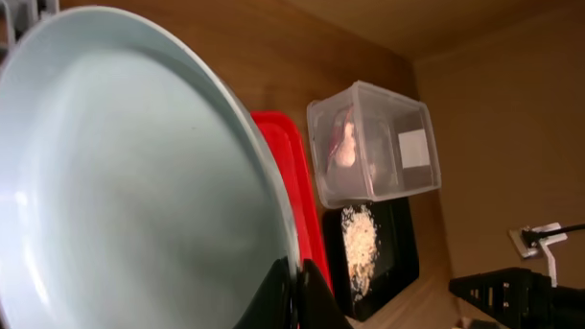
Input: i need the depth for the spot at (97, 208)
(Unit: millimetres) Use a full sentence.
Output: Seen from the camera, the spot at (97, 208) lies at a depth of 171 mm.
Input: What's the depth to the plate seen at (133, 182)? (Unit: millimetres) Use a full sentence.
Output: In camera coordinates, the plate seen at (133, 182) has a depth of 162 mm.
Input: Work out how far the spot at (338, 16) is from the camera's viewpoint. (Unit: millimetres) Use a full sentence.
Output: In this image, the depth of the spot at (338, 16) is roughly 628 mm.
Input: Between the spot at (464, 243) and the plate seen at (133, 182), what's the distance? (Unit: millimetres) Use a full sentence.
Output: In the real scene, the spot at (464, 243) and the plate seen at (133, 182) are separated by 960 mm, point to point.
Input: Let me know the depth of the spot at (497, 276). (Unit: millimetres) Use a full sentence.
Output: The spot at (497, 276) has a depth from the camera of 355 mm.
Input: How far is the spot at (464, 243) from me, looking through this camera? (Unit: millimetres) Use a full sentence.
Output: Along the camera's viewing axis, the spot at (464, 243) is 892 mm out.
